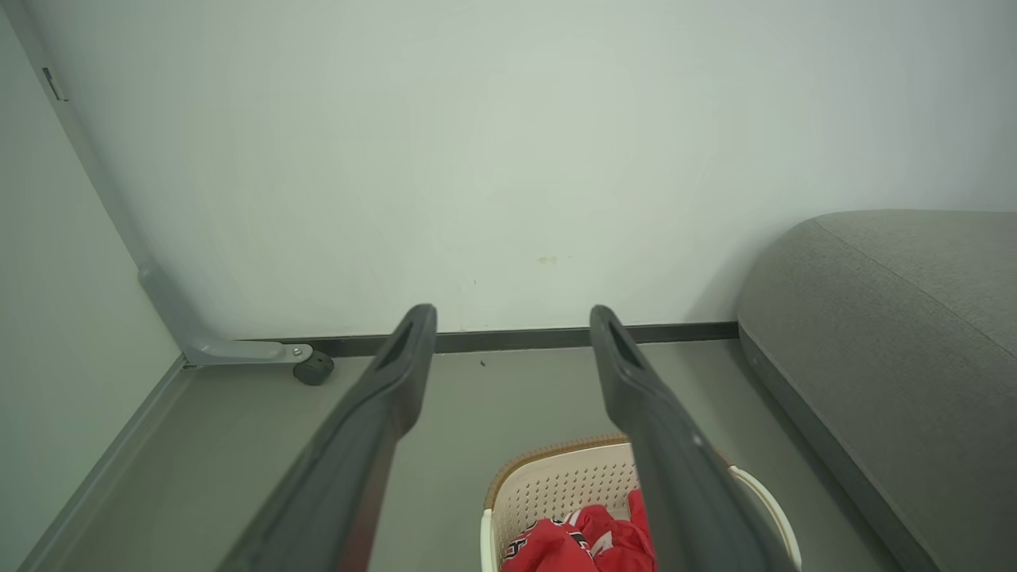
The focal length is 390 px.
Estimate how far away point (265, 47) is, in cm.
44.6
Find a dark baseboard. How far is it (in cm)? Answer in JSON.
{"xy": [457, 342], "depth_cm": 75.0}
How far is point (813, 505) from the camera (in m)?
0.550
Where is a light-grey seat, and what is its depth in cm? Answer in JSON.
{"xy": [877, 304], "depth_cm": 46.7}
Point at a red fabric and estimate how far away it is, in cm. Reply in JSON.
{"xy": [538, 554], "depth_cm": 39.9}
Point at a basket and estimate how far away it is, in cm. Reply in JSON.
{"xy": [574, 475], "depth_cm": 47.6}
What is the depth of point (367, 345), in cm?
73.0
